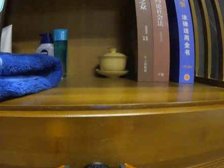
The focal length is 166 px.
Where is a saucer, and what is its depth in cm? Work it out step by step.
Position in the image: (112, 74)
Opposite edges: (97, 73), (124, 74)
Size in the image = √((124 - 97)² + (74 - 73)²) = 27 px
Physical size ≈ 6.9 cm
Depth = focal length × physical size / size in the image = 166 × 6.9 / 27 = 42.4 cm
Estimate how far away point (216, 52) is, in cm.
28.9
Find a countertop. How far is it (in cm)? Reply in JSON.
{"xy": [120, 96], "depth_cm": 20.0}
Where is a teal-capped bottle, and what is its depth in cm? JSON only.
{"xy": [60, 50], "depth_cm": 39.9}
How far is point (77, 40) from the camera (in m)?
0.468
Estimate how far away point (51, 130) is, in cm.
14.8
